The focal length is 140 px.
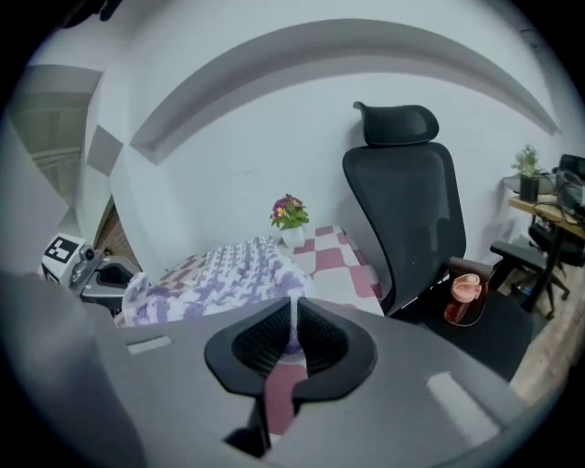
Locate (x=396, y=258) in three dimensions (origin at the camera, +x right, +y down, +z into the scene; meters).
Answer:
(0.285, 0.081, 0.332)

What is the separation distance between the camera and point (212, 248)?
2.236 feet

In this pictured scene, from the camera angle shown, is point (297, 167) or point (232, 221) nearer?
point (297, 167)

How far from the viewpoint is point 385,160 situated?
1.117 ft

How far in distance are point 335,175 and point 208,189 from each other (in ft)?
1.842

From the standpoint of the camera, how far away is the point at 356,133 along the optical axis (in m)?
0.432

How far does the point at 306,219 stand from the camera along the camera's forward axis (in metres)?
0.385

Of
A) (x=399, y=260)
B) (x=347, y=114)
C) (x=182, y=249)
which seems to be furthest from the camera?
(x=182, y=249)

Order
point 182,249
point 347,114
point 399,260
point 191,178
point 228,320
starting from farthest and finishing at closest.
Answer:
point 182,249
point 191,178
point 347,114
point 399,260
point 228,320

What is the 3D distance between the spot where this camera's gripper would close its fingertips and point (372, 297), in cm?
15.9

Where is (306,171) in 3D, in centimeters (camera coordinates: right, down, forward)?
(4.7, -22.2, 50.5)

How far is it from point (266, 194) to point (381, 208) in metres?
0.421

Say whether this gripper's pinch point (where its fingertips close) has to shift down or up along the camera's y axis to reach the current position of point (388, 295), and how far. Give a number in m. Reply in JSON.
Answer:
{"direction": "down", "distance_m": 0.144}

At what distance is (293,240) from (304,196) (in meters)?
0.210

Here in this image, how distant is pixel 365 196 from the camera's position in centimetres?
33.6

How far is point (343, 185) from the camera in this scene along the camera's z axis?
50.4 cm

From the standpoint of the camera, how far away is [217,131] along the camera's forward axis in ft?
1.580

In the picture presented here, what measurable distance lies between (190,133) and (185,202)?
0.350 m

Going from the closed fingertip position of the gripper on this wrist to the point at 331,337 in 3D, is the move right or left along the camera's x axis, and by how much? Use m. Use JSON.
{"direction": "right", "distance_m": 0.028}

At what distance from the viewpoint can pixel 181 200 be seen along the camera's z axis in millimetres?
616

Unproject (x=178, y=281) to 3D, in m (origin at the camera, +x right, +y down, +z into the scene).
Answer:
(-0.420, 0.191, 0.398)

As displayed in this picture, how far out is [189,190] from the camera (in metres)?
0.591

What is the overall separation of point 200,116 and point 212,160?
0.236 meters

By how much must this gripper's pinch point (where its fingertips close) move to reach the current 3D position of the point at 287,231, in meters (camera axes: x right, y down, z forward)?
(-0.013, -0.046, 0.294)

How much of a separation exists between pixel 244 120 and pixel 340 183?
0.466 meters

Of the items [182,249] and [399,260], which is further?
[182,249]

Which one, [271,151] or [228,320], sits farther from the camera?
[271,151]
